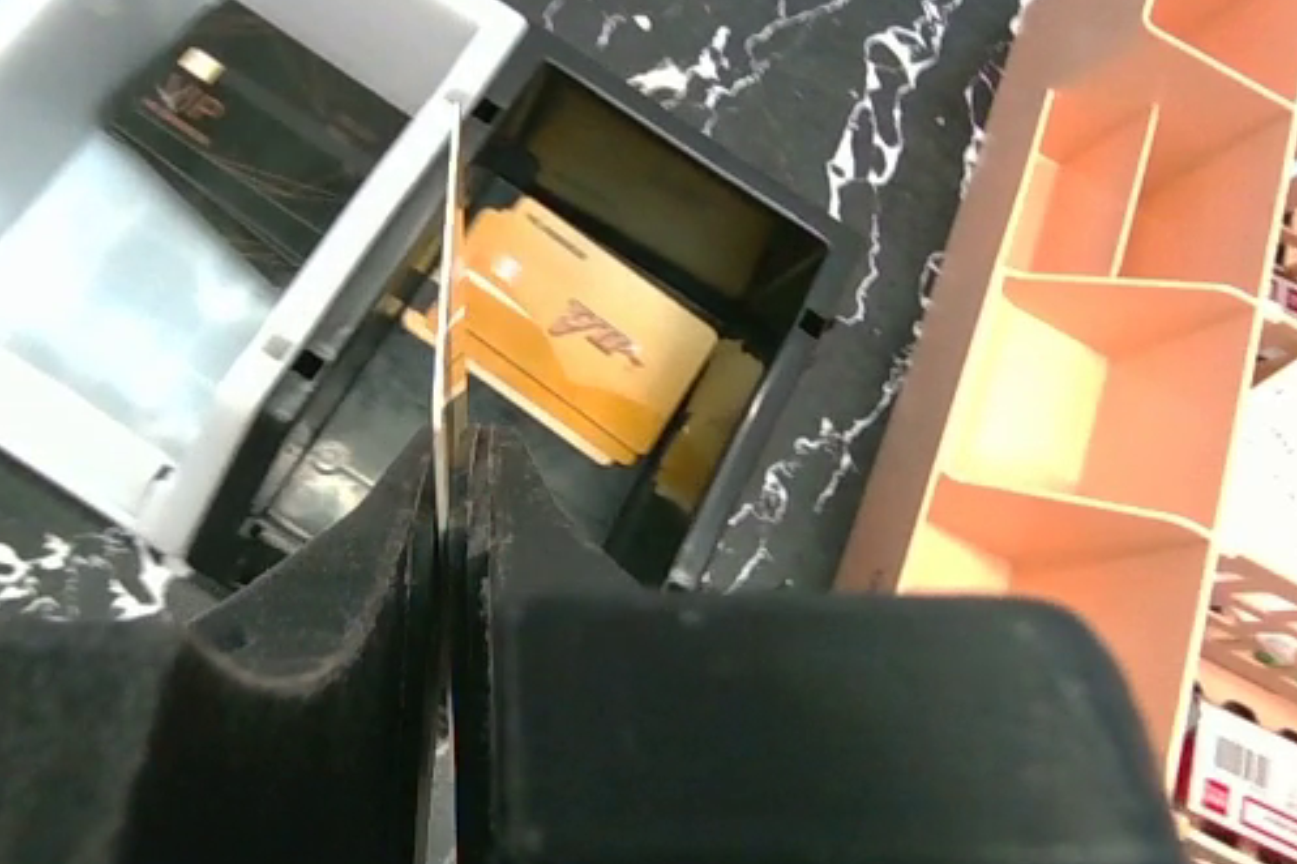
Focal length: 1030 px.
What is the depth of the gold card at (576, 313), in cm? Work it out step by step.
Actual size ≈ 6.2 cm
Edge pixels: (516, 400), (615, 259)
Size in the image = √((615 - 516)² + (400 - 259)²) = 172 px
Depth = focal length · actual size / size in the image = 1030 · 6.2 / 172 = 37.1 cm
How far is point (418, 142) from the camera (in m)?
0.285
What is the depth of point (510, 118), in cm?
30.1
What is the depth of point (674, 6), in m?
0.412
